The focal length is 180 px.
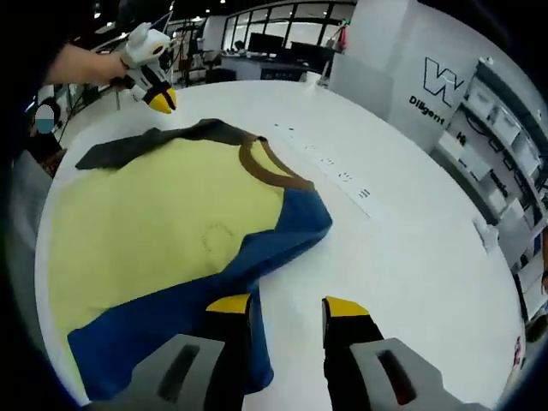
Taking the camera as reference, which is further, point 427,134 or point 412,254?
point 427,134

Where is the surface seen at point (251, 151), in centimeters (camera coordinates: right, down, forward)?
(-5.0, -9.5, 26.2)

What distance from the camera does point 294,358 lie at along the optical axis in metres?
0.12

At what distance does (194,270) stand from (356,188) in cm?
25.0

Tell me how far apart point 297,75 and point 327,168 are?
2260 mm

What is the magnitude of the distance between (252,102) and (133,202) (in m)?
0.41

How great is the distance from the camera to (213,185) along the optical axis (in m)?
0.21

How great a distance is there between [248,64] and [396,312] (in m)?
2.51

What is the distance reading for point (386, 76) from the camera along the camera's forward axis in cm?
77.3

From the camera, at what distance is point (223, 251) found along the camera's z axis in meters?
0.16

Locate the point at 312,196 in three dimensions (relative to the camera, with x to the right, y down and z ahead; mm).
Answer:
(35, -22, 224)

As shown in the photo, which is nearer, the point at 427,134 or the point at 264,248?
the point at 264,248

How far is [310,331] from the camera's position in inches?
5.33

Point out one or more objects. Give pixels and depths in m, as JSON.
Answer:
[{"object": "blue sleeve", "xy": [257, 248], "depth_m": 0.135}, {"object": "strip", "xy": [342, 175], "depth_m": 0.284}]

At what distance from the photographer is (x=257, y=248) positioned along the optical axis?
0.14 metres

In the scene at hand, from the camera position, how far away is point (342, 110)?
56.1cm

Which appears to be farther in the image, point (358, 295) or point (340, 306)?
point (358, 295)

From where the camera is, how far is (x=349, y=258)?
0.19 m
